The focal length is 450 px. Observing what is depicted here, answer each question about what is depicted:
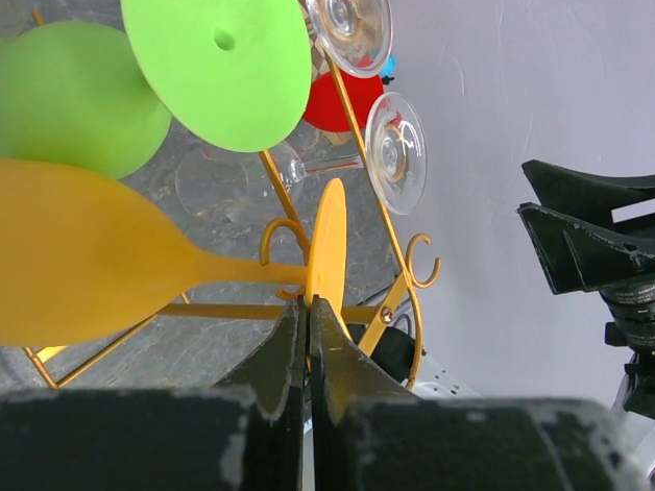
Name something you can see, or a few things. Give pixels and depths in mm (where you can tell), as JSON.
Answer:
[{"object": "rack", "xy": [394, 299], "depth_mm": 262}, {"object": "green wine glass", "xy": [221, 58]}]

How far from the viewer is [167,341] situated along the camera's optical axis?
512mm

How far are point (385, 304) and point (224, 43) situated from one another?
157 mm

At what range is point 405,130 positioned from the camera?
27.1cm

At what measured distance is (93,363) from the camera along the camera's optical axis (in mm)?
445

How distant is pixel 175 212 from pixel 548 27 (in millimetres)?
636

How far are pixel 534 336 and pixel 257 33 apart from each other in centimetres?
83.9

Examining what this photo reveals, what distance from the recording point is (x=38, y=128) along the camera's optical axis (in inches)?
7.33

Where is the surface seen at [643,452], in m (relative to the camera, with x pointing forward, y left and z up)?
(0.483, -0.335, -0.221)

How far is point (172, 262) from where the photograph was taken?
0.17 meters

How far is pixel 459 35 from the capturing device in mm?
796

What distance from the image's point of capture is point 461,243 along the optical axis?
889 millimetres

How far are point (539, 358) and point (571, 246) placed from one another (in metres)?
0.58

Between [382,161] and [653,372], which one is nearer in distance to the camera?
[382,161]

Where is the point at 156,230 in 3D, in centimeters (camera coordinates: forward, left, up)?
(17.4, 6.7, 0.6)

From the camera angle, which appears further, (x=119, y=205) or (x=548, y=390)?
(x=548, y=390)

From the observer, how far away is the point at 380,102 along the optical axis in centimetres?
24.8
